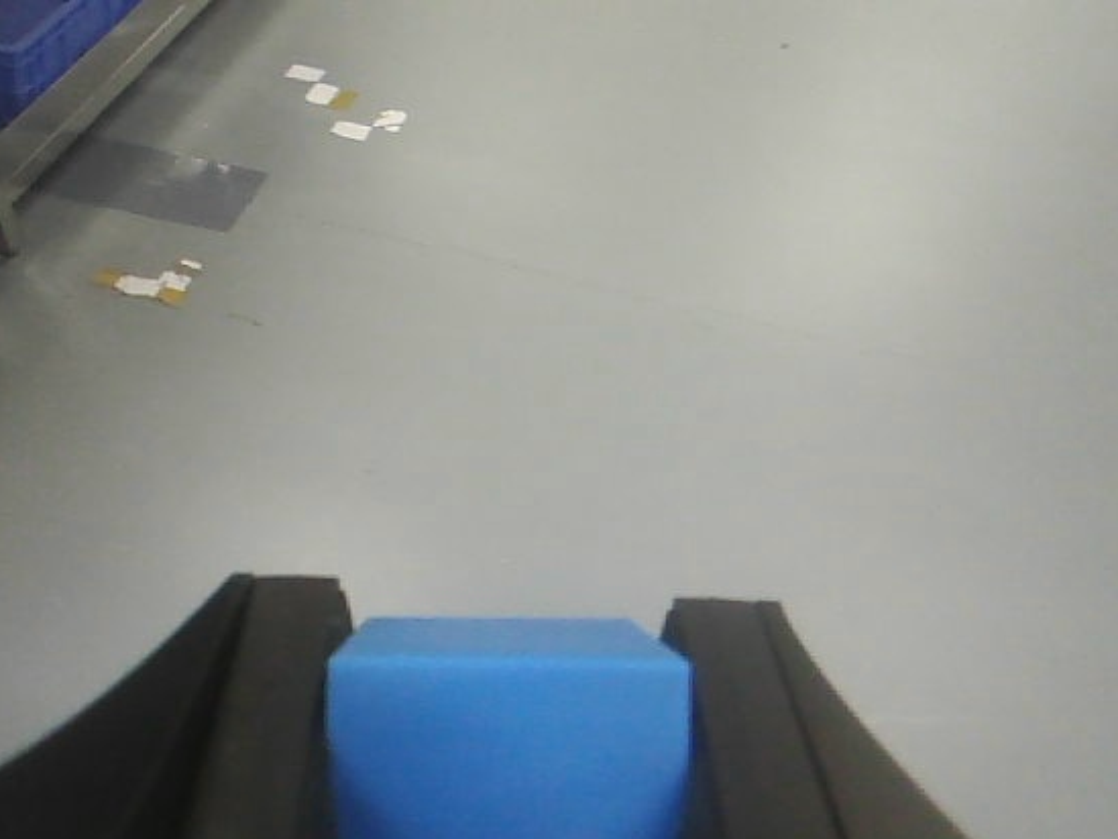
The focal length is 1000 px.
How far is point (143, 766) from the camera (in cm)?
7.9
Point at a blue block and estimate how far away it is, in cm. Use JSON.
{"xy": [506, 785], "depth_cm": 9.5}
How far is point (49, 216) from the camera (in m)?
1.588
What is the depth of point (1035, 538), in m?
1.277
